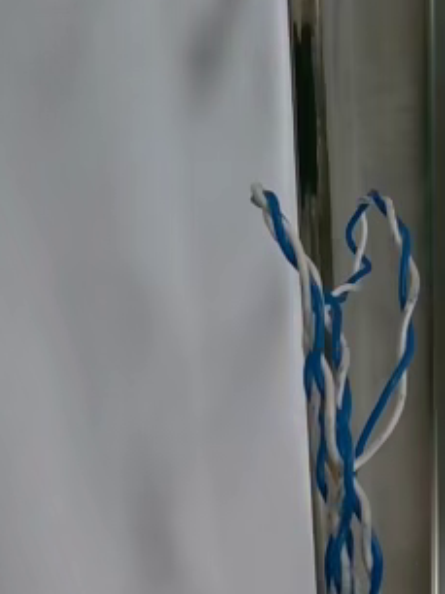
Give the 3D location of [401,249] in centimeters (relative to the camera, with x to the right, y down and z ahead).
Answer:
(3.2, -0.8, 14.1)

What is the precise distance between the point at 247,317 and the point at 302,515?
48 millimetres

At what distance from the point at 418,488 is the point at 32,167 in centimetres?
9.5

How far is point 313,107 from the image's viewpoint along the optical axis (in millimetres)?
153

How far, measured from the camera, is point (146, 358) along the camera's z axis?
154 mm

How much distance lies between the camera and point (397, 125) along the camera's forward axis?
137mm

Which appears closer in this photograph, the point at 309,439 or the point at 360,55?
the point at 360,55

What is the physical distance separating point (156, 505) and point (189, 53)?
90 mm

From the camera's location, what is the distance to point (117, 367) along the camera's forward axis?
15.3cm

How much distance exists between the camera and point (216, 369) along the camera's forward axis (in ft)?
0.521

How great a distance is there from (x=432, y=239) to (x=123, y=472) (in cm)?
7.6

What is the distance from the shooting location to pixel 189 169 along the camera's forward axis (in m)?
0.151

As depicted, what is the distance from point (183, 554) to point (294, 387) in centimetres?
4.4

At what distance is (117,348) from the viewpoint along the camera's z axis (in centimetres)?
15.2

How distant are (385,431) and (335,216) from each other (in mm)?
43

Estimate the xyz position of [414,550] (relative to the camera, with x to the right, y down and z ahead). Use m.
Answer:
(0.039, 0.051, 0.151)

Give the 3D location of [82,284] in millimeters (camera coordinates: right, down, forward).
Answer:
(-27, -2, 148)

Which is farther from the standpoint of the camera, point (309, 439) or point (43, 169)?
point (309, 439)

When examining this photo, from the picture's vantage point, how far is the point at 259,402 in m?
0.163

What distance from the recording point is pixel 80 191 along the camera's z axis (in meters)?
0.146
